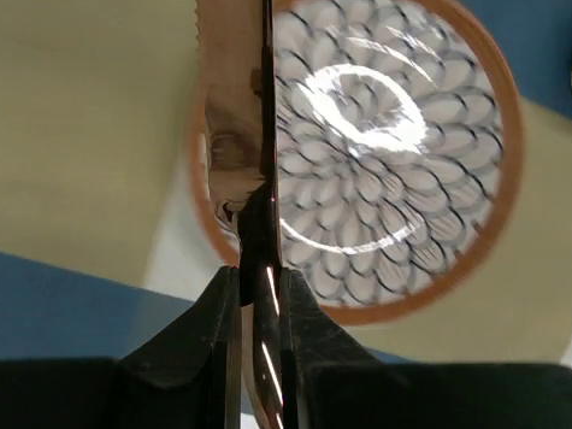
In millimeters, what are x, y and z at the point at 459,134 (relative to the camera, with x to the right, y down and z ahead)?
(111, -51, 303)

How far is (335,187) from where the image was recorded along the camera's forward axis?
299mm

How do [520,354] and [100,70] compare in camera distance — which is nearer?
[100,70]

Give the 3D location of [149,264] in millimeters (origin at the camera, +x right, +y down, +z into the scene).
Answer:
(-84, 31, 289)

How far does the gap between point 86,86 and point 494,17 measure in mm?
258

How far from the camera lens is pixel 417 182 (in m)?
0.308

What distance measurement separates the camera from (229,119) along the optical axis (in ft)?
0.410

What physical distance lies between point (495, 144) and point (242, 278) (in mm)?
228

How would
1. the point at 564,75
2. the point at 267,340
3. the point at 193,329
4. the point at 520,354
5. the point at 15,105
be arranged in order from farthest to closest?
1. the point at 520,354
2. the point at 564,75
3. the point at 15,105
4. the point at 267,340
5. the point at 193,329

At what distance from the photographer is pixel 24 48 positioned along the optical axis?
0.854ft

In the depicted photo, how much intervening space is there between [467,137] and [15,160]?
0.897 feet

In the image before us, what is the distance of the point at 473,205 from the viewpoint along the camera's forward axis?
30.4cm

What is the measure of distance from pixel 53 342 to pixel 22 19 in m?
0.188

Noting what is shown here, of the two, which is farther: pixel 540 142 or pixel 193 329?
pixel 540 142

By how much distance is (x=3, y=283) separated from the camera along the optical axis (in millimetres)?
275

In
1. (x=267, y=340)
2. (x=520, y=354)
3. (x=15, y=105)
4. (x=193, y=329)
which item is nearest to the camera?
(x=193, y=329)

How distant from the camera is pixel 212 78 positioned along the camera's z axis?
12.1 centimetres

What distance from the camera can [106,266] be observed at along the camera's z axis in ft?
0.935

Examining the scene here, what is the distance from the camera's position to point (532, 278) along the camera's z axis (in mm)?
340

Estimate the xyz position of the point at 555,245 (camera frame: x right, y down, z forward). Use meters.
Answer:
(0.196, 0.022, 0.340)

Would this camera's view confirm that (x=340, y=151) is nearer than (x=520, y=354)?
Yes

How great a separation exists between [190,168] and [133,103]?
5.0 cm

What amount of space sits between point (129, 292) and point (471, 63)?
251 millimetres
